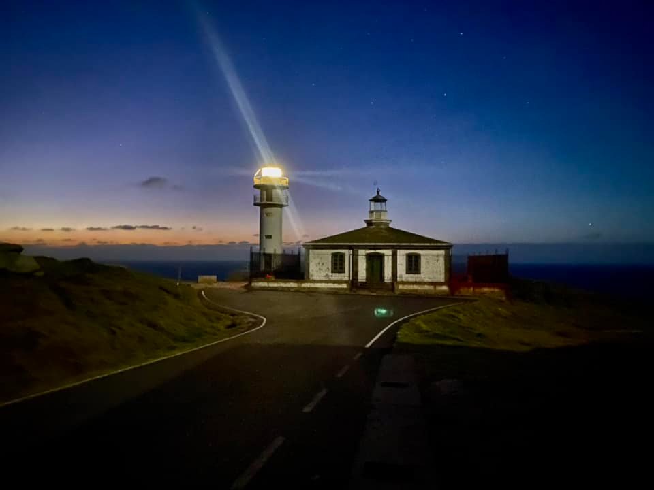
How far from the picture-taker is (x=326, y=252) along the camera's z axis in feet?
116

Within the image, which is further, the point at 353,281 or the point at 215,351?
the point at 353,281

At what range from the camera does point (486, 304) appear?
2677cm

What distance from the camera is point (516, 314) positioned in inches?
1054

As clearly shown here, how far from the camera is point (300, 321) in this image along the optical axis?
19.2 meters

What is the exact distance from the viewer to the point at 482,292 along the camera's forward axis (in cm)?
3095

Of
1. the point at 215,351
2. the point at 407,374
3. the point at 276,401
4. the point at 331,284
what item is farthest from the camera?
the point at 331,284

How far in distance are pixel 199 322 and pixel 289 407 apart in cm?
1308

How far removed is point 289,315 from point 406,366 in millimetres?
10277

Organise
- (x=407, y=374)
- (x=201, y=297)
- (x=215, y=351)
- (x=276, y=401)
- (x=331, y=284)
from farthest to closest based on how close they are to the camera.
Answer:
(x=331, y=284) > (x=201, y=297) > (x=215, y=351) > (x=407, y=374) > (x=276, y=401)

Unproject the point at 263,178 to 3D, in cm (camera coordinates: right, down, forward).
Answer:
(-592, -624, 4328)

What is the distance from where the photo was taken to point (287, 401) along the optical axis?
8.32 metres

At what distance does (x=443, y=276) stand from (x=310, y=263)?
1000 cm

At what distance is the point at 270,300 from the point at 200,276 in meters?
16.1

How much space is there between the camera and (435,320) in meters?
20.1

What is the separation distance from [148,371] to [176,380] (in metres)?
1.37

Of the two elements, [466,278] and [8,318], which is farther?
[466,278]

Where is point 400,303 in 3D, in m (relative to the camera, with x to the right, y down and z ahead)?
(4.20, 3.35, 26.16)

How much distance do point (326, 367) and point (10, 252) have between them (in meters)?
15.6

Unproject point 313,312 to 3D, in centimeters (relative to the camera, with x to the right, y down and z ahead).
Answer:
(-64, 326, 2212)

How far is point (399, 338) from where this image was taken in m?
15.5

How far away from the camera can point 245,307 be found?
2417 centimetres

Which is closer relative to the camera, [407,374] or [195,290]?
[407,374]
